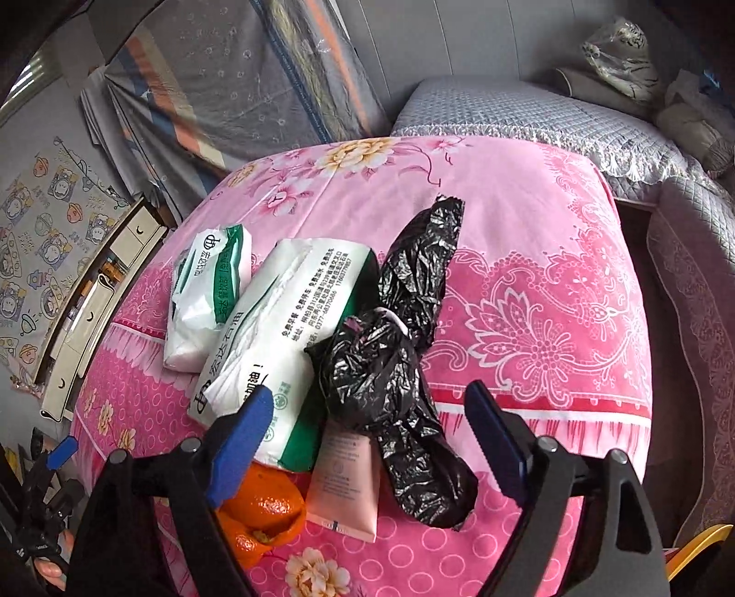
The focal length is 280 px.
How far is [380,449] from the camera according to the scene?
0.459ft

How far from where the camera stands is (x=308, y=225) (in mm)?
308

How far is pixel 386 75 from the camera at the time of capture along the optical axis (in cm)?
121.0

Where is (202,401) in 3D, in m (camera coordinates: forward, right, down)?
(0.150, -0.104, 0.056)

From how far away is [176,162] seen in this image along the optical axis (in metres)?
1.357

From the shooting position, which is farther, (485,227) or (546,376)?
(485,227)

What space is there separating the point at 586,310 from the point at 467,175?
204 millimetres

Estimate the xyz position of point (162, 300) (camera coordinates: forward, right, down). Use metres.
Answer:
(0.326, -0.292, -0.017)

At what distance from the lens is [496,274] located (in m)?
0.200

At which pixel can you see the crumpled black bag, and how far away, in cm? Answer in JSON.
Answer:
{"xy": [404, 363], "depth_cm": 13.8}

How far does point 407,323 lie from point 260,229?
266mm

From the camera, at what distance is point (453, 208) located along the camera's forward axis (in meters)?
0.175

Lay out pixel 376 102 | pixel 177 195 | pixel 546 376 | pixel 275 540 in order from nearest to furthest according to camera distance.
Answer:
pixel 275 540, pixel 546 376, pixel 376 102, pixel 177 195

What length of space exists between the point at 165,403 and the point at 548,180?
0.471m

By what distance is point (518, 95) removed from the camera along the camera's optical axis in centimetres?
79.7

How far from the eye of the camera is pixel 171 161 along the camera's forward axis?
4.442 feet

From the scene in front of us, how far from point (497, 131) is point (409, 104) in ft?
1.424

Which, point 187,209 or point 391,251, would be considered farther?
point 187,209
